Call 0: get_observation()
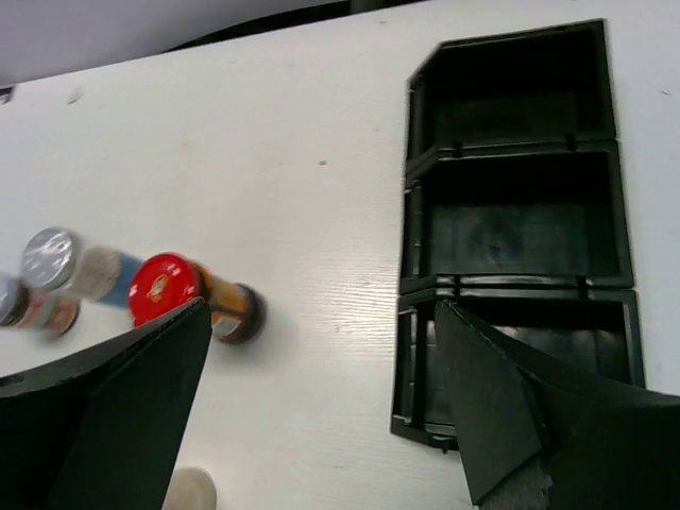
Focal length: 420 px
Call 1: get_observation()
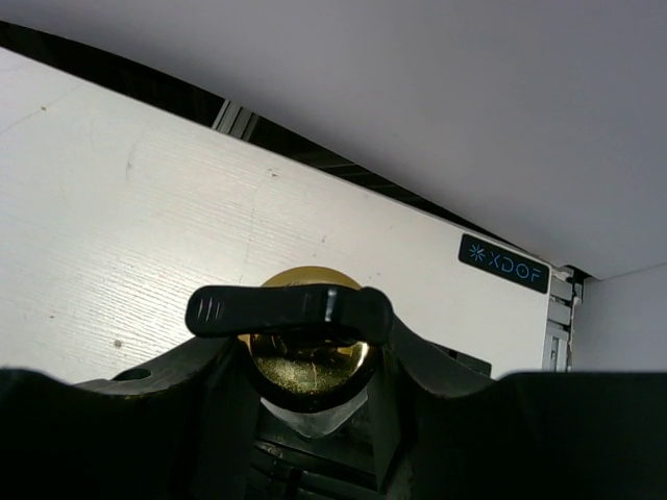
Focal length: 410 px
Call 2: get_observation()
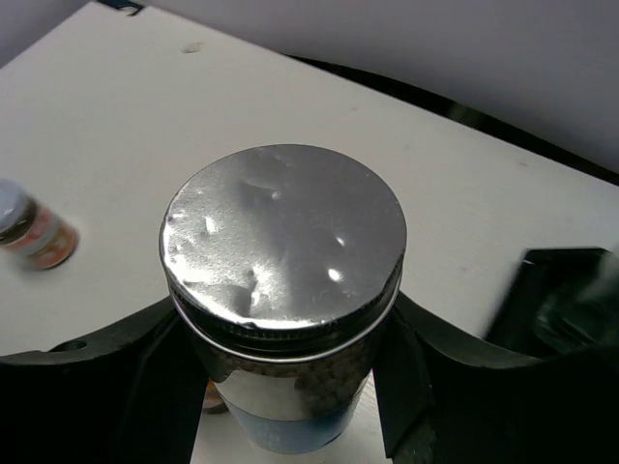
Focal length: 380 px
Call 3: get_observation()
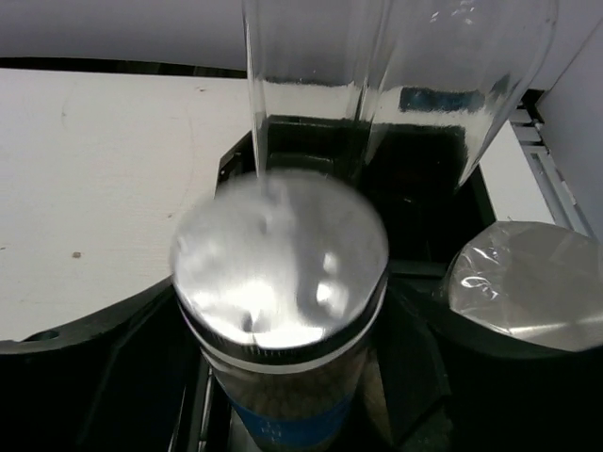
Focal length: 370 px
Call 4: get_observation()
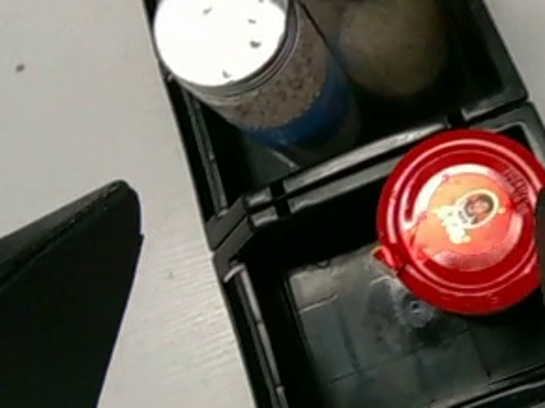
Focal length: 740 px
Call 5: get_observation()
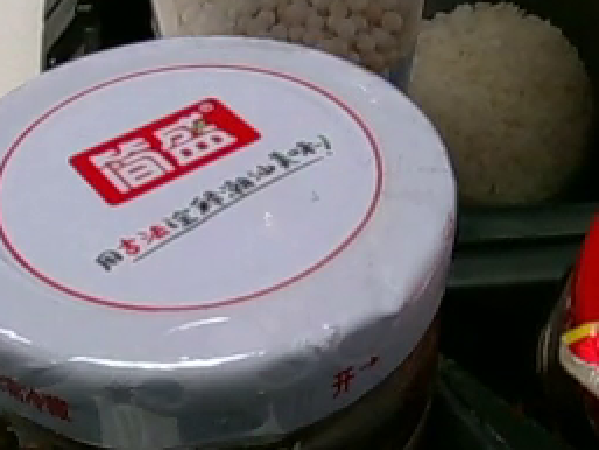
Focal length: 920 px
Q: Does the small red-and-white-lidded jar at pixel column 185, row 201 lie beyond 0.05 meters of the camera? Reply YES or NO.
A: YES
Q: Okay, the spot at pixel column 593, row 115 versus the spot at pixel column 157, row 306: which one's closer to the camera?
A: the spot at pixel column 157, row 306
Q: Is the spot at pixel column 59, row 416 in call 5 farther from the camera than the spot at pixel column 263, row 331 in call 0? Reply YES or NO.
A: NO
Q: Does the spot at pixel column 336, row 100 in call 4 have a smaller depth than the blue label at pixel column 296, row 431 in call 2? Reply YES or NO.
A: NO
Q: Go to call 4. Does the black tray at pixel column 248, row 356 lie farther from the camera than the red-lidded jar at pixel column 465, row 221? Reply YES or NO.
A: YES
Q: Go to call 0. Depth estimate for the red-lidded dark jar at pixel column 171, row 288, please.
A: 0.338 meters
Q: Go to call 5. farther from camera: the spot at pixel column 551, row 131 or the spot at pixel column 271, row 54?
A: the spot at pixel column 551, row 131
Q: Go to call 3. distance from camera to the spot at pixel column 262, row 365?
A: 0.096 meters
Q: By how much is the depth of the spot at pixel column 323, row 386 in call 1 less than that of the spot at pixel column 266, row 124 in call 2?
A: 0.403 meters
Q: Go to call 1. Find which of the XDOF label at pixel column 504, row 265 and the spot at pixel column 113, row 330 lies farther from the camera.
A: the XDOF label at pixel column 504, row 265
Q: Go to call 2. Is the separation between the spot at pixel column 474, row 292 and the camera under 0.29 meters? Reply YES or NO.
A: NO
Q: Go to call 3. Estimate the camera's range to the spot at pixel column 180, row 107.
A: 0.366 meters
